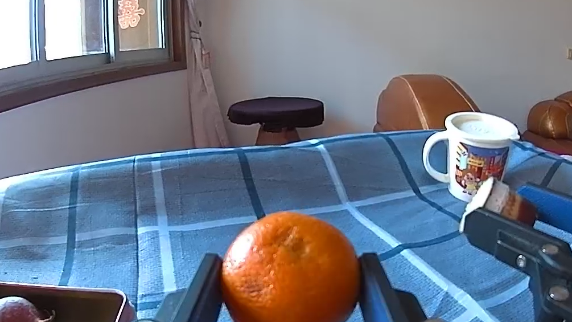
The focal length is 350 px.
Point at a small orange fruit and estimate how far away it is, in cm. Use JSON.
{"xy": [291, 270], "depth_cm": 9.8}
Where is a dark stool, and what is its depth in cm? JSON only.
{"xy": [278, 116], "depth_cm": 200.7}
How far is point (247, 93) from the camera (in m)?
2.533
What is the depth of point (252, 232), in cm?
11.0
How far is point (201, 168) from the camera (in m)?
0.396
